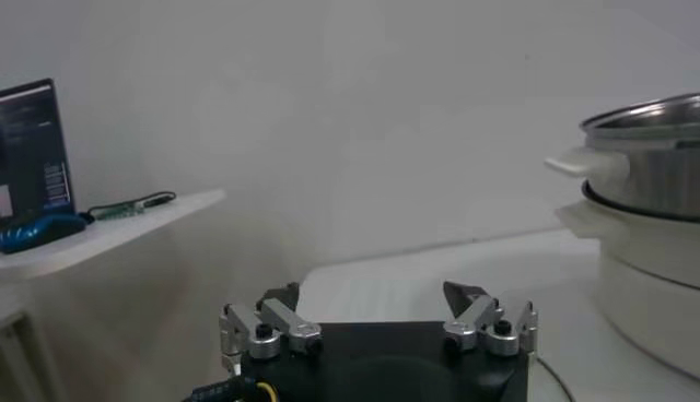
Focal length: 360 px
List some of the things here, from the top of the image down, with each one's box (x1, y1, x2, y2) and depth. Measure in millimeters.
black laptop: [0, 79, 75, 225], 632 mm
white electric steamer pot: [546, 94, 700, 378], 296 mm
blue computer mouse: [0, 214, 86, 253], 434 mm

